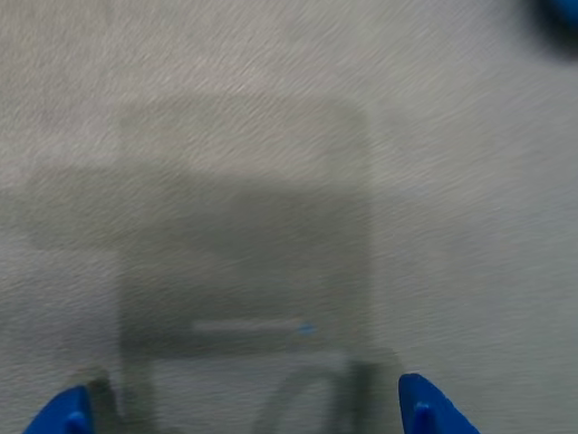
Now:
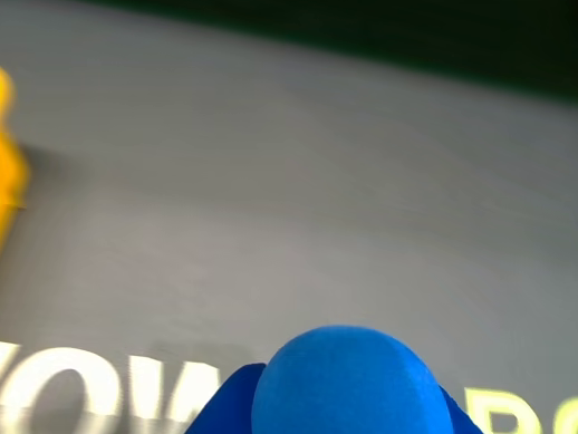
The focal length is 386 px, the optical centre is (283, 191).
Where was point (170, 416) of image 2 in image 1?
out of view
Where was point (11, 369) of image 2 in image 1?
out of view
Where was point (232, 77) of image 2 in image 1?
out of view
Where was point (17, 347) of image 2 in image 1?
out of view
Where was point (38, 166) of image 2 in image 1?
out of view
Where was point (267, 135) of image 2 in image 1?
out of view
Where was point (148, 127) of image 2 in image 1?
out of view
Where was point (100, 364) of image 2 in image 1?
out of view
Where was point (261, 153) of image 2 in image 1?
out of view
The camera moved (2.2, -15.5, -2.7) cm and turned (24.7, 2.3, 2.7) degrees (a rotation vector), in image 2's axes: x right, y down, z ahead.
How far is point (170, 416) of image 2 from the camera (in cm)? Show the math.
Match in image 1: out of view, so can't triangulate
Depth by eye ≈ 15.8 cm
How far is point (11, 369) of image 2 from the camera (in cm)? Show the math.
Match in image 1: out of view, so can't triangulate
Depth by eye ≈ 15.5 cm
